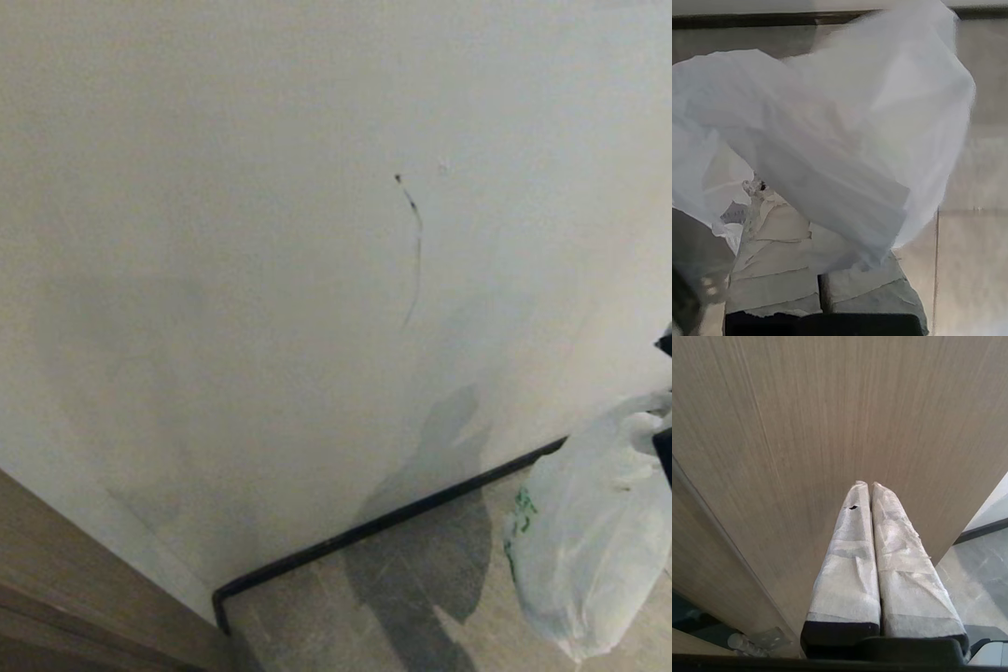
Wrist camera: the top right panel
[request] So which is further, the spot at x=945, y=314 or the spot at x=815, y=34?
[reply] the spot at x=945, y=314
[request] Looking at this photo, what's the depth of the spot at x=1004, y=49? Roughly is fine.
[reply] 75 centimeters
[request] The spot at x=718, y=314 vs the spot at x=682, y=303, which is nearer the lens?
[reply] the spot at x=682, y=303
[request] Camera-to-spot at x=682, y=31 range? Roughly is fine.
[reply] 64 centimeters
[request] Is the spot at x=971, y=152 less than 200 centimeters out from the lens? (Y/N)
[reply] Y
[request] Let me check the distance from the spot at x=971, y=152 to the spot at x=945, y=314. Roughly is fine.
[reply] 33 centimeters
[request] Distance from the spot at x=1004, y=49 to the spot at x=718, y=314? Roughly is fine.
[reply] 77 centimeters
